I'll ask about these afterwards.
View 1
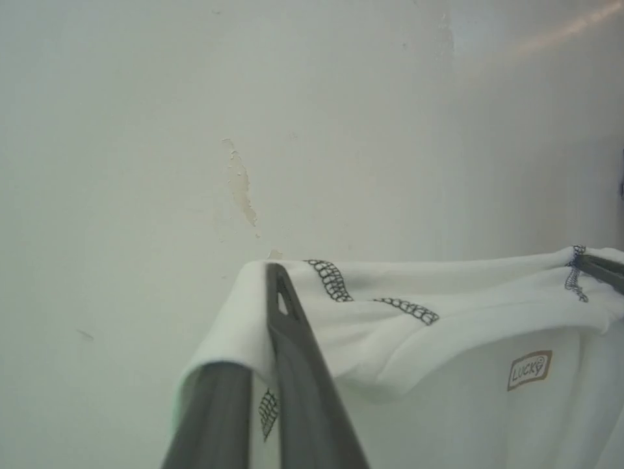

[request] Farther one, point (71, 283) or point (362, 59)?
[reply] Point (362, 59)
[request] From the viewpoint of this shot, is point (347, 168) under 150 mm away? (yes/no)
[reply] No
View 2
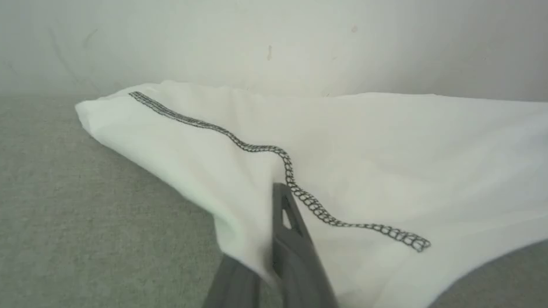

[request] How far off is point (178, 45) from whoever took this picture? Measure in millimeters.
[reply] Roughly 383 mm
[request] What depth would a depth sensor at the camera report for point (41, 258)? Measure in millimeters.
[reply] Roughly 131 mm
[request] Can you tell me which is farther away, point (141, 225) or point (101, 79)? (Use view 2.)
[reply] Point (101, 79)
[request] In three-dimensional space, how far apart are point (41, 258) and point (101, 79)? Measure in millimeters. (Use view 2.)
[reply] Roughly 320 mm
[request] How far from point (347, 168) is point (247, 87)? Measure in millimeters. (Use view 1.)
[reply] Roughly 138 mm
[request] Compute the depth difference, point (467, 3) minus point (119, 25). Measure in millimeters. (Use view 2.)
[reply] Roughly 87 mm
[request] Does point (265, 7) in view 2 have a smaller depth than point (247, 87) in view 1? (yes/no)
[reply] No
